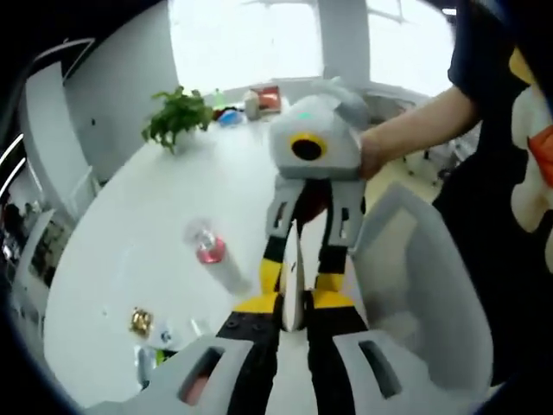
[request] Which object, the spot at pixel (242, 99) or the potted plant @ (178, 126), has more distance to the camera?
[reply] the spot at pixel (242, 99)
[request] Which object, the spot at pixel (222, 61) or the spot at pixel (175, 185), has more distance to the camera?
[reply] the spot at pixel (222, 61)
[request] Which object, the spot at pixel (195, 162) or the spot at pixel (279, 277), has more distance to the camera?
[reply] the spot at pixel (195, 162)
[request] Which object, the spot at pixel (342, 202) or the spot at pixel (423, 201), has more distance to the camera?
[reply] the spot at pixel (423, 201)
[request] Tell me how far it is between the potted plant @ (178, 126) and the spot at pixel (195, 162).
[reply] about 20.1 centimeters
[request] Could you work out the distance between the spot at pixel (423, 201) and the spot at pixel (279, 277)?
[reply] about 25.8 centimeters
